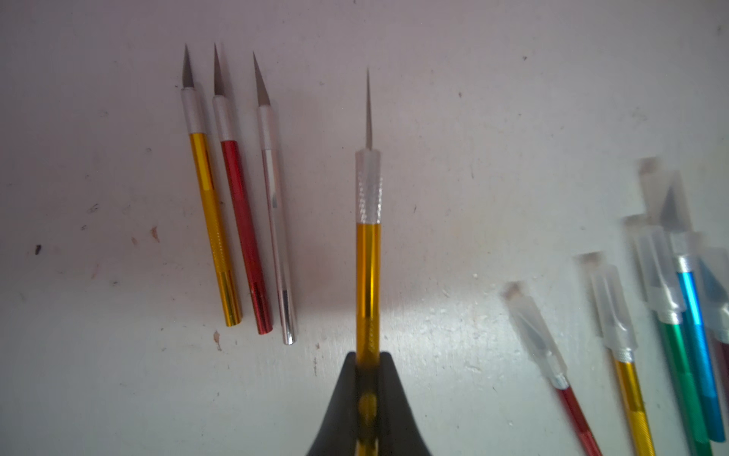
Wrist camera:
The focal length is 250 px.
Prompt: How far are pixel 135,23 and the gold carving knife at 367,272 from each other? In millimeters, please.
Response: 166 mm

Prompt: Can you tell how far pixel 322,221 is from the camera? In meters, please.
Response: 0.134 m

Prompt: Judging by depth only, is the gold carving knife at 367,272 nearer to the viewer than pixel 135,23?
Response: Yes

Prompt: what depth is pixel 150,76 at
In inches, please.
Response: 5.1 in

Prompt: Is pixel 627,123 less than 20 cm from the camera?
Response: Yes

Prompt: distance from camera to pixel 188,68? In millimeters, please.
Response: 127 mm

